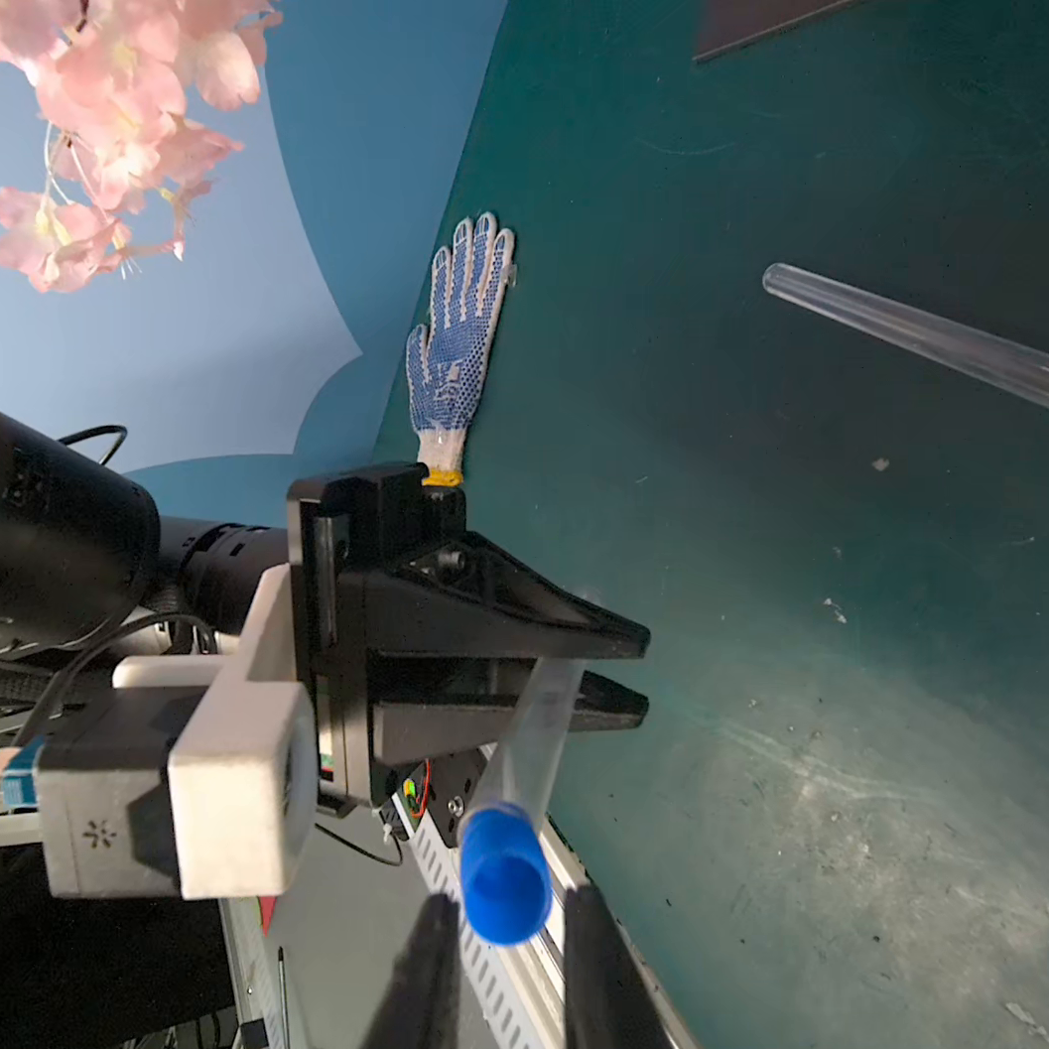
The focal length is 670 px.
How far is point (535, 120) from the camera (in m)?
0.527
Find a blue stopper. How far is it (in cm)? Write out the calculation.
Location: (505, 870)
Opposite edges: (462, 879), (547, 869)
Size in the image = sqrt((547 - 462)**2 + (879 - 869)**2) = 86 px
True size ~ 1.4 cm
Distance = focal length * true size / size in the image = 670 * 1.4 / 86 = 10.9 cm
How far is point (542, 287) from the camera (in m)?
0.492
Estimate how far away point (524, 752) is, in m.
0.145
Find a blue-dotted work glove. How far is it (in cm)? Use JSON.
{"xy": [471, 270], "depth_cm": 56.8}
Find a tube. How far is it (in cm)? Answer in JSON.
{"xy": [1041, 378], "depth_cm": 24.0}
